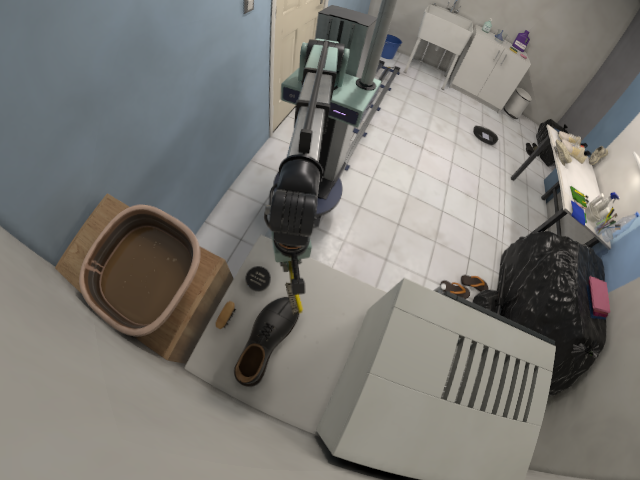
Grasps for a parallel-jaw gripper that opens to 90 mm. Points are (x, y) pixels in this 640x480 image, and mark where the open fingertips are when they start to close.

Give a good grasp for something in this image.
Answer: [[216, 311], [237, 321]]

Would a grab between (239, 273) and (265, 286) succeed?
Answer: No

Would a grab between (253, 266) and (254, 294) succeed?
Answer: Yes

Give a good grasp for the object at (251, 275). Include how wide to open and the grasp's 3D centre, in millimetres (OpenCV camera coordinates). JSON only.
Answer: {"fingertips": [[243, 278], [270, 288]], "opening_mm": 86, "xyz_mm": [-185, 129, 850]}

